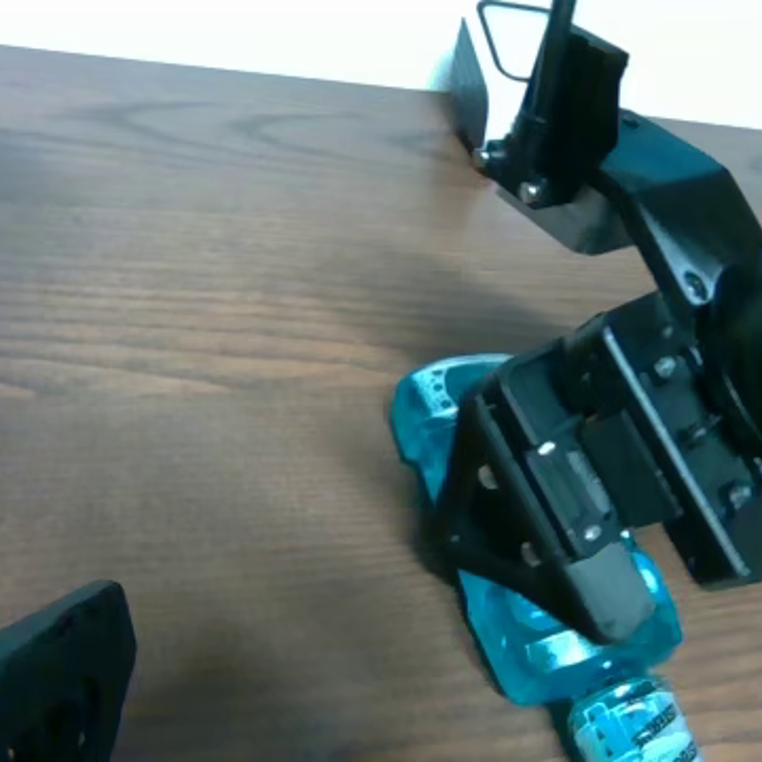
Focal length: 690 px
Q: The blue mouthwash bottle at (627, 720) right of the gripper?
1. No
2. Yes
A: 2. Yes
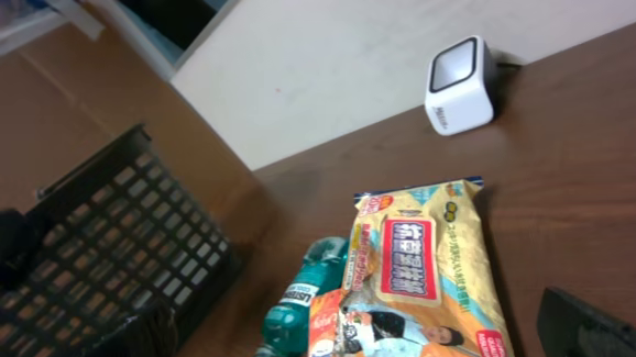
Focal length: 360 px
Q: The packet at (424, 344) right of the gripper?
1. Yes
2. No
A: 1. Yes
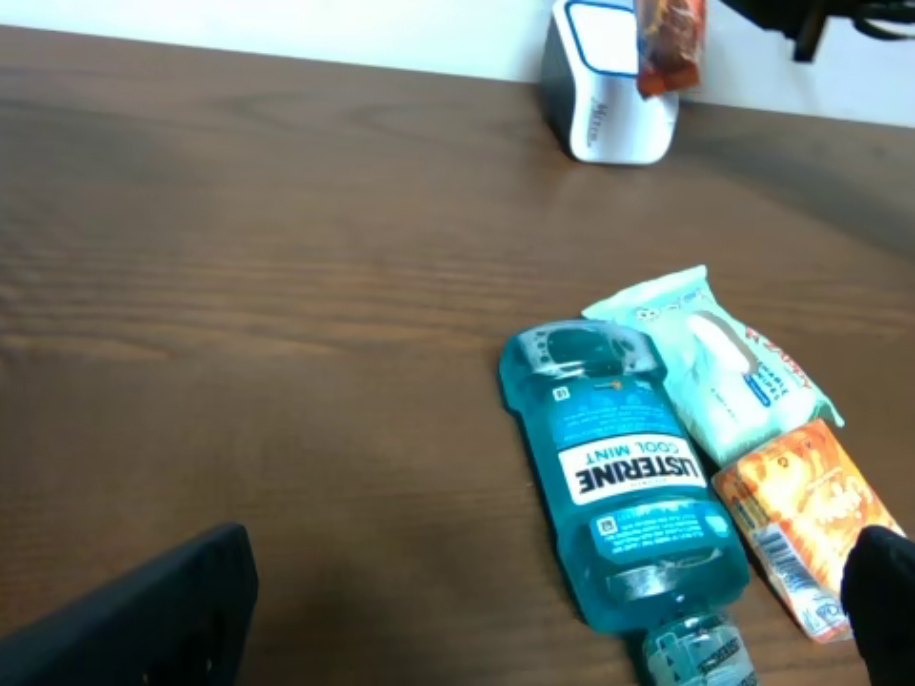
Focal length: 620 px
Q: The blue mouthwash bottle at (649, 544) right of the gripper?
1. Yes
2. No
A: 1. Yes
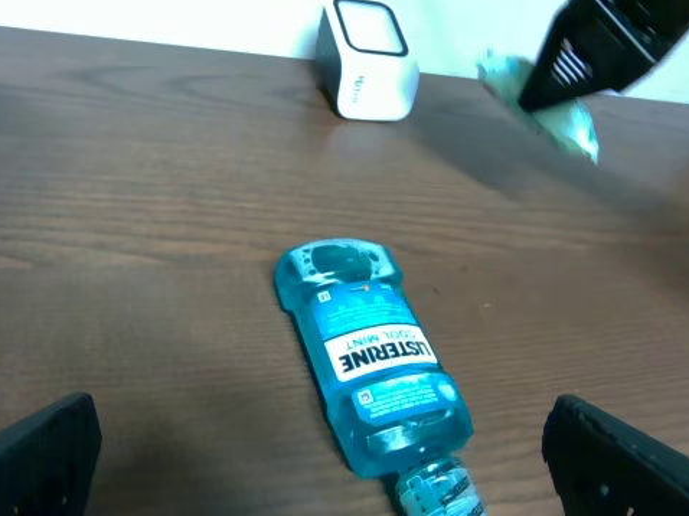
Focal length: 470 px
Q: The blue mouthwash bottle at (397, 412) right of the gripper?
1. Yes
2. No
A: 1. Yes
